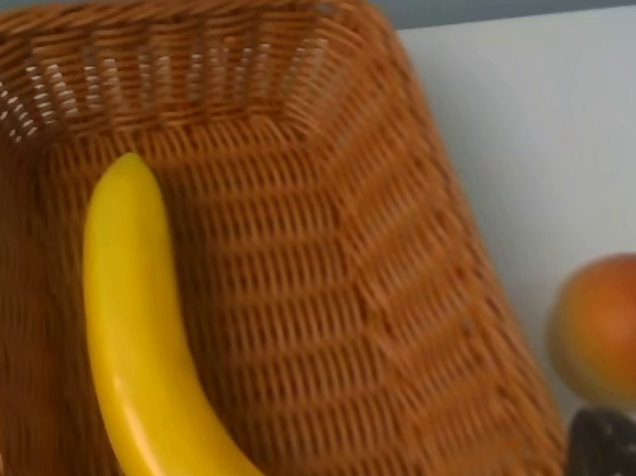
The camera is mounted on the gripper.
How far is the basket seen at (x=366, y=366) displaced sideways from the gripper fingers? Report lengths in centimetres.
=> right by 5.2 centimetres
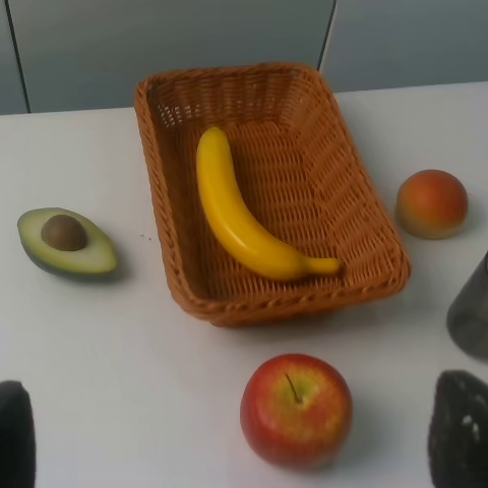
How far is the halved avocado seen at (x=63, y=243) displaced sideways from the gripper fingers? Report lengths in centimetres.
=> left by 12.8 centimetres
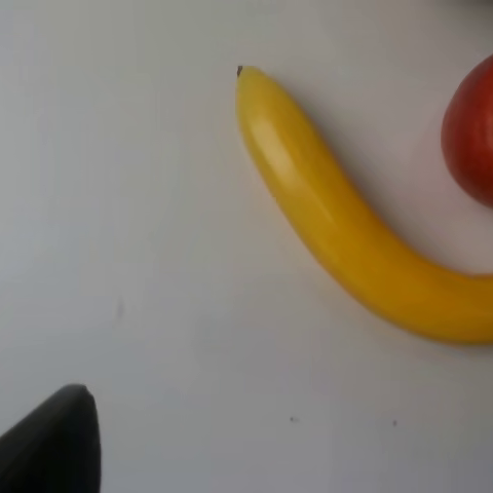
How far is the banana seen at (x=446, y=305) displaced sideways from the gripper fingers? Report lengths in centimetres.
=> right by 7.1 centimetres
